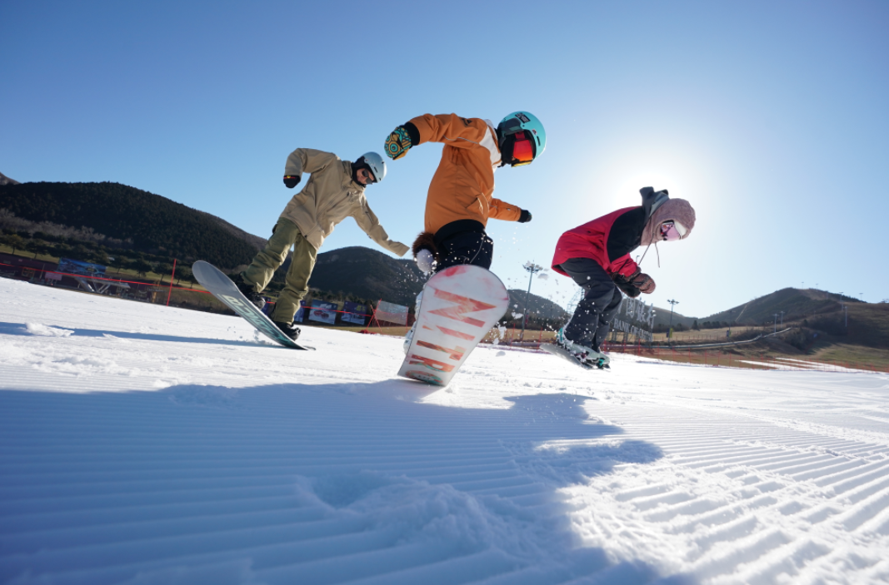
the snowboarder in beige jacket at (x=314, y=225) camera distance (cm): 325
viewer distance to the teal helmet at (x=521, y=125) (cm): 267
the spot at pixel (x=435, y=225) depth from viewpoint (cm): 242
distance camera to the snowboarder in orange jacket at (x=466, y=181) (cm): 242
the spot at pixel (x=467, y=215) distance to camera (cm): 237
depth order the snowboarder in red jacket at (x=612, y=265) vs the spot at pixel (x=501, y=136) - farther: snowboarder in red jacket at (x=612, y=265)
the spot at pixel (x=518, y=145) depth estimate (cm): 266
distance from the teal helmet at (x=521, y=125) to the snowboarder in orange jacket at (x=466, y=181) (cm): 57
